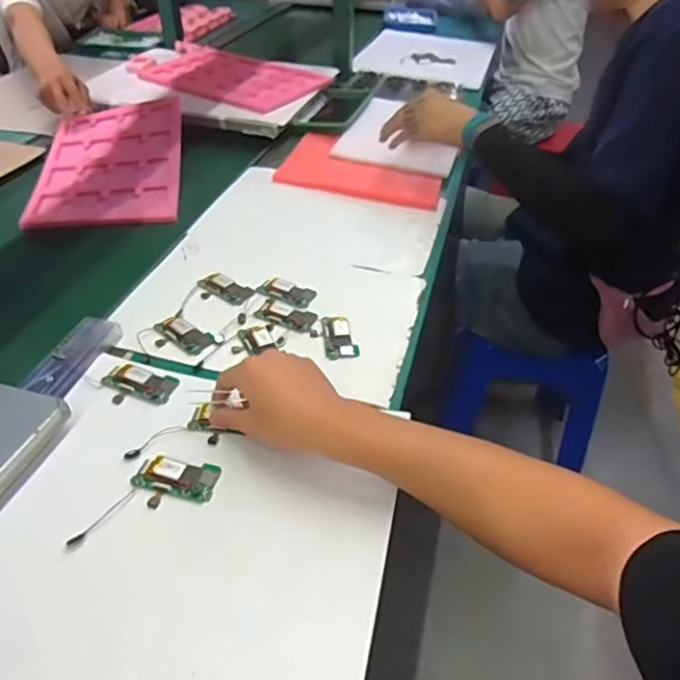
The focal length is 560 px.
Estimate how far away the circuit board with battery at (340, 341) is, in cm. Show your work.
Edge pixels: (340, 316), (340, 359)
True size ≈ 5.1 cm
Size in pixels = 359 − 316 = 43 px
Depth = focal length × true size / size in pixels = 560 × 5.1 / 43 = 66.4 cm
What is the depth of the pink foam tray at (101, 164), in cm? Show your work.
Edge pixels: (19, 219), (177, 218)
True size ≈ 27.4 cm
Size in pixels = √((177 − 19)² + (219 − 218)²) = 158 px
Depth = focal length × true size / size in pixels = 560 × 27.4 / 158 = 97.1 cm
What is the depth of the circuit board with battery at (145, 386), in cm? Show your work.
Edge pixels: (100, 382), (179, 384)
True size ≈ 8.2 cm
Size in pixels = √((179 − 100)² + (384 − 382)²) = 79 px
Depth = focal length × true size / size in pixels = 560 × 8.2 / 79 = 58.1 cm
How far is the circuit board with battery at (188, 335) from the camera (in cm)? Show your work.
Edge pixels: (153, 326), (215, 344)
True size ≈ 7.5 cm
Size in pixels = √((215 − 153)² + (344 − 326)²) = 65 px
Depth = focal length × true size / size in pixels = 560 × 7.5 / 65 = 64.6 cm
